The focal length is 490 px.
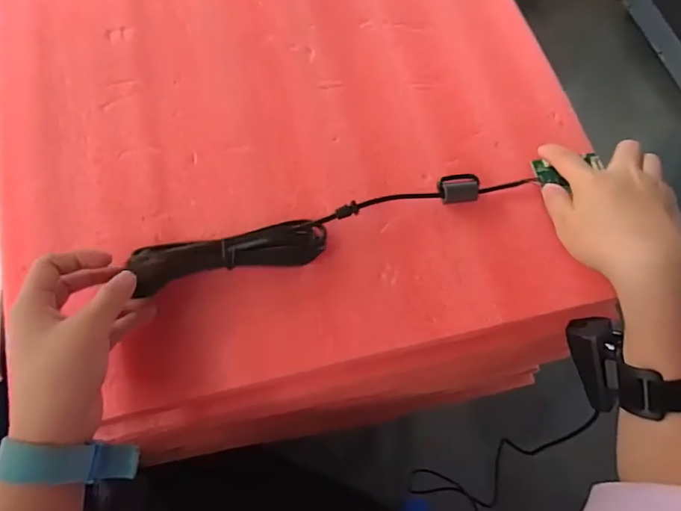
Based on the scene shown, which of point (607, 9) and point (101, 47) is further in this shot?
point (607, 9)

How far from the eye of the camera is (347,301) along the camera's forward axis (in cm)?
38.2

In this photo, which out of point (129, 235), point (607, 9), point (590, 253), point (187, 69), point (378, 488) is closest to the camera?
point (590, 253)

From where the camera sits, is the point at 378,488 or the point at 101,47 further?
the point at 378,488

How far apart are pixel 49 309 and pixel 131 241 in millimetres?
96

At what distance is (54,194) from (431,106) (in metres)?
0.326

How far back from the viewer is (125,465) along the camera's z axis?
30.0 centimetres

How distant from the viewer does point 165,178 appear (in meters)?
0.407

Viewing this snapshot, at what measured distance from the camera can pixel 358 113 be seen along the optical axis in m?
0.442

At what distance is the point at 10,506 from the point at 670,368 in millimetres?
400

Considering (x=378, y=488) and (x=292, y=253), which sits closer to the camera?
(x=292, y=253)

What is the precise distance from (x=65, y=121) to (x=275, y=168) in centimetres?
18.1

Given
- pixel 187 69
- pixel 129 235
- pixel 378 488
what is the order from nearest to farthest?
pixel 129 235, pixel 187 69, pixel 378 488

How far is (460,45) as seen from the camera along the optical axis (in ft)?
1.559

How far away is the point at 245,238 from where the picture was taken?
0.377 metres

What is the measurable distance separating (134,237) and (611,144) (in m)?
1.511

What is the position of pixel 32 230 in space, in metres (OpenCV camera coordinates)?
(-0.239, -0.019, 0.384)

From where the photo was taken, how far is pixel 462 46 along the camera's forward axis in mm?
474

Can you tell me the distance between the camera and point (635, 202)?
33.5 centimetres

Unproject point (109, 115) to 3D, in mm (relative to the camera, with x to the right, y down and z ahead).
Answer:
(-197, -120, 423)

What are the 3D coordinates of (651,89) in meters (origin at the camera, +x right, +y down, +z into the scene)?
(0.856, -0.457, 1.361)

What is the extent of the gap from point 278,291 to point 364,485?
2.498 ft

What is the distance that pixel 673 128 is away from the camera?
1315mm
